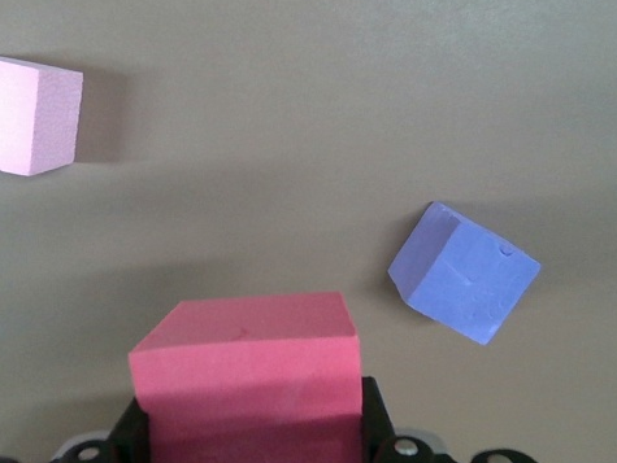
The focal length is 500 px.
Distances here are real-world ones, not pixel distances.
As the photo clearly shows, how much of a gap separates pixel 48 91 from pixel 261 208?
14.8 centimetres

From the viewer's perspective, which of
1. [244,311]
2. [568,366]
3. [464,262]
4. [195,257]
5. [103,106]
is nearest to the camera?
[244,311]

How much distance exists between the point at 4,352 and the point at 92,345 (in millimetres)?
68

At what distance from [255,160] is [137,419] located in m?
0.226

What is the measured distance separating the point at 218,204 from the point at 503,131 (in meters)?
0.196

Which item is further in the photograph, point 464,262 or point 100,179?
point 100,179

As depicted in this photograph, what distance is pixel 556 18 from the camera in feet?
1.027

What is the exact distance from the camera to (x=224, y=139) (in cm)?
33.0

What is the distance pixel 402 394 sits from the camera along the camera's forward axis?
38.7 cm

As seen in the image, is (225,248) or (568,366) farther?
(568,366)

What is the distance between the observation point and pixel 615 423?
15.66 inches

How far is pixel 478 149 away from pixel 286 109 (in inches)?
5.14

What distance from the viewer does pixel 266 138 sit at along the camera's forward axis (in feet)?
1.085

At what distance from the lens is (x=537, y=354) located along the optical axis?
380mm

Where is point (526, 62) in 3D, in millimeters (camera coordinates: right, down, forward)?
(140, -108, 321)

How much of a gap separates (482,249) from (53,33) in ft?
0.977

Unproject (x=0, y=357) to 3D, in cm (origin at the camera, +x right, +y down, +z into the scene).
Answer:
(-23.1, 9.5, 37.2)

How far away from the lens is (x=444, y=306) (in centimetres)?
30.7

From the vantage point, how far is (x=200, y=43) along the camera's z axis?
313 millimetres

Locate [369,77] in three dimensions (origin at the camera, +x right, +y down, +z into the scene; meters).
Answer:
(0.039, -0.100, 0.321)

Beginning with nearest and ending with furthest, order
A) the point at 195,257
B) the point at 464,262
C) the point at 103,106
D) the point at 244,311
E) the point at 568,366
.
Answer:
the point at 244,311, the point at 464,262, the point at 103,106, the point at 195,257, the point at 568,366

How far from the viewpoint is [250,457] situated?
0.434 feet

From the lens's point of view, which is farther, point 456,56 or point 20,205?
point 20,205
